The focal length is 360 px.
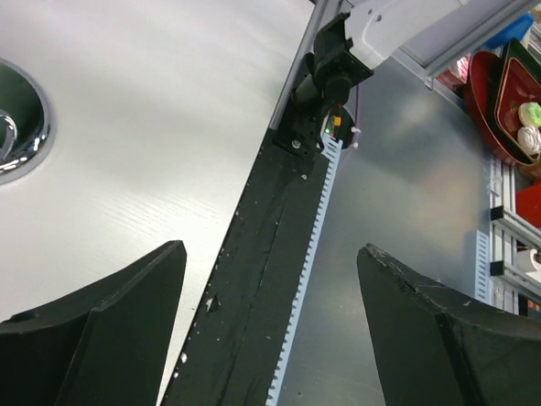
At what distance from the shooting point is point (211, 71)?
525mm

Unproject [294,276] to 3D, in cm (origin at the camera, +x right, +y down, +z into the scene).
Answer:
(3.2, 9.8, 47.6)

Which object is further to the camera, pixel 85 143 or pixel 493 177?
pixel 493 177

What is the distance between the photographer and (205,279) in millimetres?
422

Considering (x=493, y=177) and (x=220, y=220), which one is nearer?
(x=220, y=220)

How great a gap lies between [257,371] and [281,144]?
30.9cm

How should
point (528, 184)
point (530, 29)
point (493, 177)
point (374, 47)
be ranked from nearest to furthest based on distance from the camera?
point (374, 47) < point (493, 177) < point (530, 29) < point (528, 184)

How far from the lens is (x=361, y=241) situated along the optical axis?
552mm

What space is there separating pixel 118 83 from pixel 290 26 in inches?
13.35

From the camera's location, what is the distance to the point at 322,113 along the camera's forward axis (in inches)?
21.65

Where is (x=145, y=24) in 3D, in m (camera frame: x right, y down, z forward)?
(-0.175, -0.249, 0.496)

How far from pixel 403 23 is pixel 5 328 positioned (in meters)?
0.455

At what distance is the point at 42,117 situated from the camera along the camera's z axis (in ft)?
1.239

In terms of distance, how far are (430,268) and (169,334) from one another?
57.1 centimetres

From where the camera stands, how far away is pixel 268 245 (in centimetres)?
47.5

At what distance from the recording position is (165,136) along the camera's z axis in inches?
17.97

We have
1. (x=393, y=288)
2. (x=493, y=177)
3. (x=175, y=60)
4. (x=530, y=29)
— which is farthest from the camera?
(x=530, y=29)

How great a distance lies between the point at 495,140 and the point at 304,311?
619 mm

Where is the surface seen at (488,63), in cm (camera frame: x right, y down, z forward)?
(53.7, -34.3, 88.1)

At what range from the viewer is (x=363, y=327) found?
504 millimetres

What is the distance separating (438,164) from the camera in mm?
711

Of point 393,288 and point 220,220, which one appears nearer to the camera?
point 393,288

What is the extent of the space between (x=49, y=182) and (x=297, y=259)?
30.9cm
